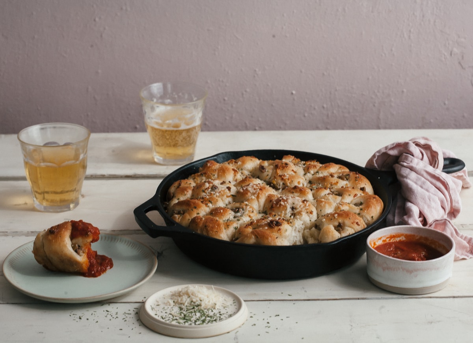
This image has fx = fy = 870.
Along the camera's viewing axis, the tall glass of beer at (54, 164) is 109.9 cm out.
The maximum extent of the tall glass of beer at (54, 164) is roughly 11.5 cm.
Lengthwise, the shallow round dish at (190, 330) comes in at around 10.8 cm.
